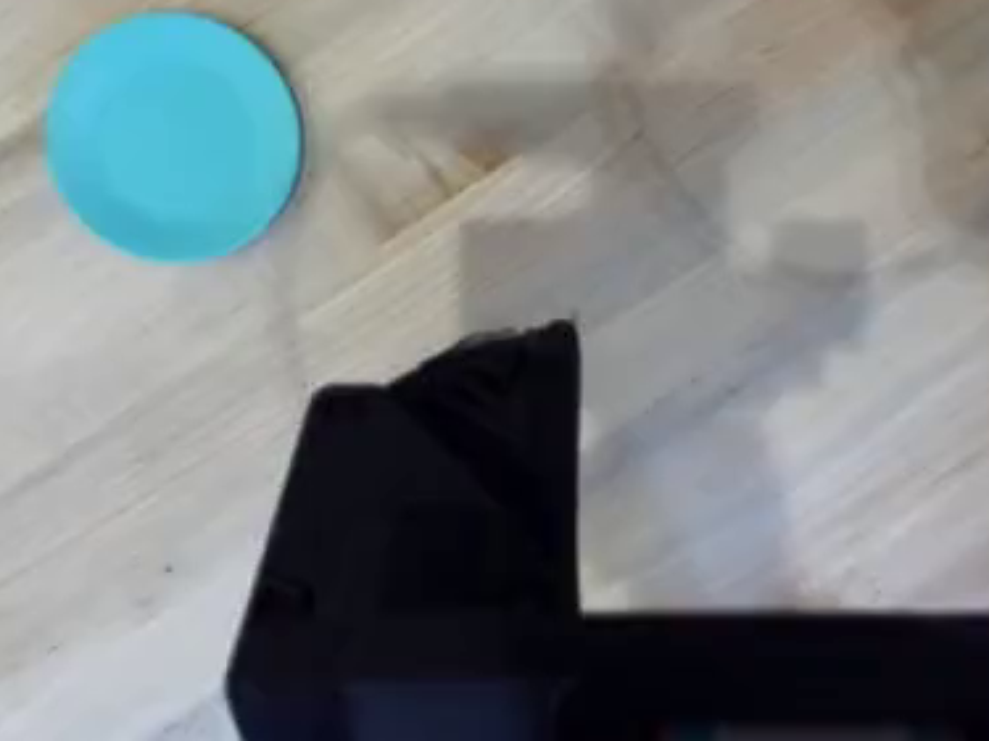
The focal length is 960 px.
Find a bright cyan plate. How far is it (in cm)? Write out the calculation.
Location: (172, 135)
Edges: (44, 146), (305, 128)
Apparent size = sqrt((305 - 44)^2 + (146 - 128)^2) = 262 px
Actual size: about 12.0 cm
Depth = focal length * actual size / apparent size = 960 * 12.0 / 262 = 44.0 cm
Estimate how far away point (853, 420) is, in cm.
47.5
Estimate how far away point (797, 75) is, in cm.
46.1
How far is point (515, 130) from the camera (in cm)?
45.7
